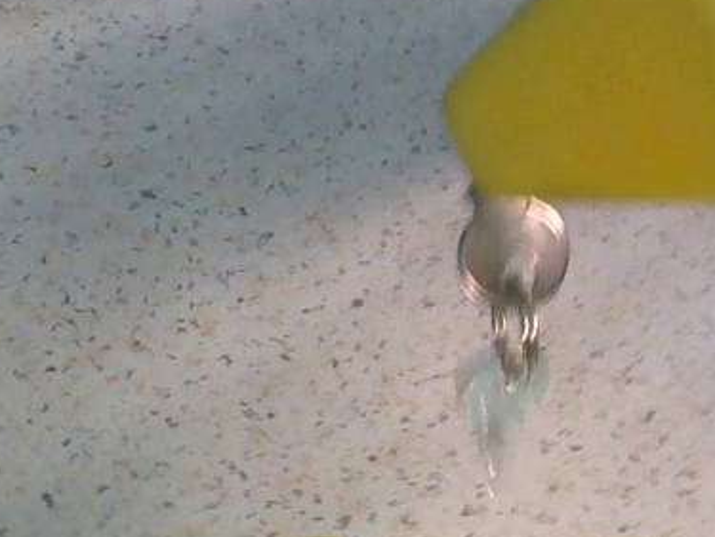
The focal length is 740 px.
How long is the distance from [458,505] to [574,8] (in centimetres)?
18.2

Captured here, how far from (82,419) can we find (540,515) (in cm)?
13.7

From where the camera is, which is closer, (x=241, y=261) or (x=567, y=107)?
(x=567, y=107)

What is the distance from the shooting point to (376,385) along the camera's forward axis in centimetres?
23.4

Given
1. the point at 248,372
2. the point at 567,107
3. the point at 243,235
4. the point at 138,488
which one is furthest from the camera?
the point at 243,235

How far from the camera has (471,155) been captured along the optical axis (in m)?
0.08

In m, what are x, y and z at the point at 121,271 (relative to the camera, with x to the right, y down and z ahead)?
(-0.070, 0.001, 0.233)

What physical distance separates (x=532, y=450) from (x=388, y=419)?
0.05m

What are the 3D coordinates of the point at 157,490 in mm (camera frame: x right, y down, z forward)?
(-53, 60, 205)

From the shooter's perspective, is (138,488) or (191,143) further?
(191,143)

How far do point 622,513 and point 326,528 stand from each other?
98 mm

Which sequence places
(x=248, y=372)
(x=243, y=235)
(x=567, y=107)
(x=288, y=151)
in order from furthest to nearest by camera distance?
(x=288, y=151), (x=243, y=235), (x=248, y=372), (x=567, y=107)

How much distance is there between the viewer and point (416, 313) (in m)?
0.25

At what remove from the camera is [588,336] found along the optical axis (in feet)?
0.86

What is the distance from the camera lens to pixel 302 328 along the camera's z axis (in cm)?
23.8

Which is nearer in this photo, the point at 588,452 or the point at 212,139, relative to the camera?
the point at 588,452

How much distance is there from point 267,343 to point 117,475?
56mm

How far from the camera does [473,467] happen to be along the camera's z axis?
22.8cm

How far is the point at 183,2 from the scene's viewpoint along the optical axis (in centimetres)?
29.0

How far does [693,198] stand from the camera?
0.07m

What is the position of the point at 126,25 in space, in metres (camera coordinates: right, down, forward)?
(-0.080, -0.086, 0.279)

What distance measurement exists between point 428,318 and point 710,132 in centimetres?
18.6

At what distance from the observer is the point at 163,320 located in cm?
22.9
